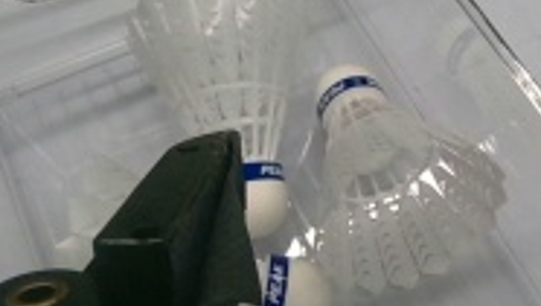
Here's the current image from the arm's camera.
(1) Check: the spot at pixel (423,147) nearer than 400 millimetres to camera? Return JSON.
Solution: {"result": true}
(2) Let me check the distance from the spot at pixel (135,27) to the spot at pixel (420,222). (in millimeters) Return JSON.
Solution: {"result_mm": 114}
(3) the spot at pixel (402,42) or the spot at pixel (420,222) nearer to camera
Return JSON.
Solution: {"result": "spot at pixel (420,222)"}
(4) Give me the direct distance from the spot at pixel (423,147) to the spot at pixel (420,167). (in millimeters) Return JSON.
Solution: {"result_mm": 8}
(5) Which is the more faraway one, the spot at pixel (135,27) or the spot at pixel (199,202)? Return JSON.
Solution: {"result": "spot at pixel (135,27)"}
